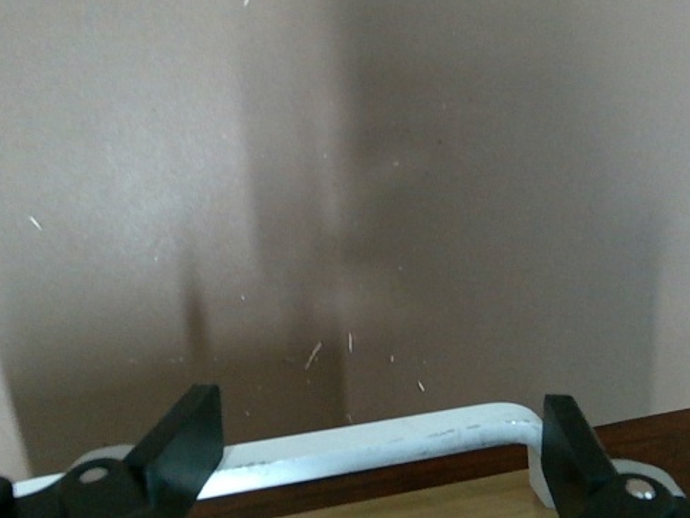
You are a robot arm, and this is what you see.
(1) Could you tell me how far apart the point at (196,329) and the bar at (385,440) really are?
1. 0.17 m
2. 0.05 m
3. 0.31 m
4. 0.09 m
Solution: 1
(2) Which is farther out, the point at (215,44) or the bar at (385,440)?
1. the bar at (385,440)
2. the point at (215,44)
Solution: 2
(3) Could you check if the point at (198,57) is closer to the camera than 0.1 m?
1. No
2. Yes
Solution: 1
(4) From the camera, how far is the point at (455,417)?
1. 0.16 m
2. 0.23 m
3. 0.35 m
Solution: 1
